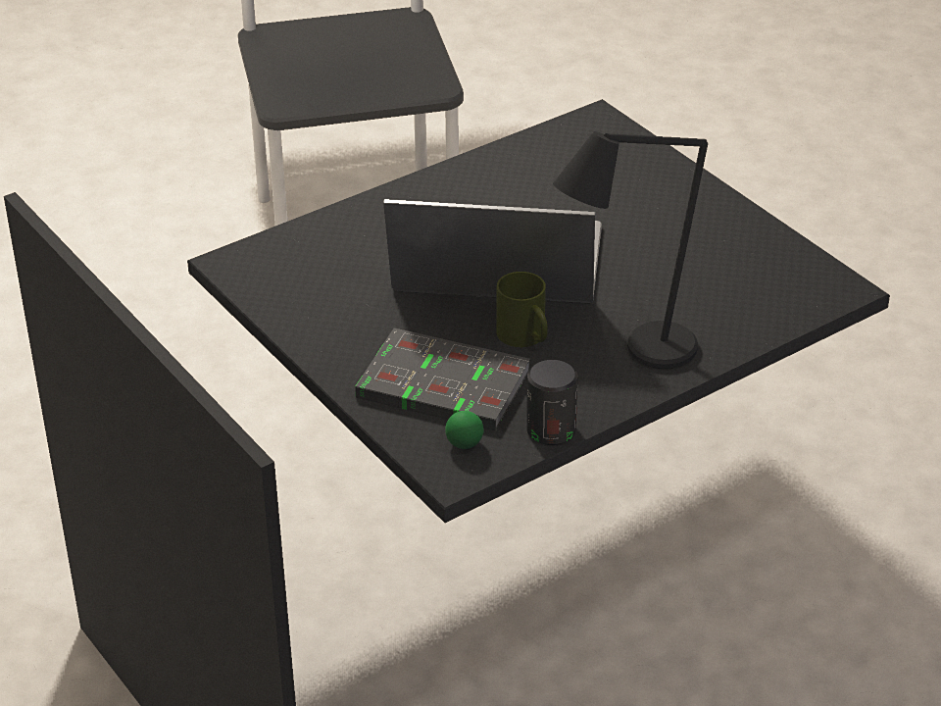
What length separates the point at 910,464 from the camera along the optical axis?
159.91 inches

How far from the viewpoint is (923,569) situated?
3.828m

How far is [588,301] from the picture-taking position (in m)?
3.299

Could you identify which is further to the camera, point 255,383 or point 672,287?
point 255,383

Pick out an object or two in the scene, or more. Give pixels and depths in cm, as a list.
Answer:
- can (552,402): 297.2 cm
- mug (520,309): 316.8 cm

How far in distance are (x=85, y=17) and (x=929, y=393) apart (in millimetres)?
2577

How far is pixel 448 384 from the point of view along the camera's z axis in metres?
3.107

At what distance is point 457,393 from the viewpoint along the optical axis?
121.65 inches

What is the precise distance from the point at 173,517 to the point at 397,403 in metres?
0.376

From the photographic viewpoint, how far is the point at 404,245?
3242 mm

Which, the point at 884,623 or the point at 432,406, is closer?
the point at 432,406

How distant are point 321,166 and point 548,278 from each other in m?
1.767

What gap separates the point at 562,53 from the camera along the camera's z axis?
5350 millimetres

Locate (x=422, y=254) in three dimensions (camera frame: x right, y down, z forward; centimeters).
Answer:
(-7.6, -15.7, 325.4)

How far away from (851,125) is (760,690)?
1925 mm

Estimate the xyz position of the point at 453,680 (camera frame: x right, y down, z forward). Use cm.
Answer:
(-3.0, 58.1, 361.6)

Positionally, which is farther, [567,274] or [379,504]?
[379,504]

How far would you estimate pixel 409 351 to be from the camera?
3.172 metres
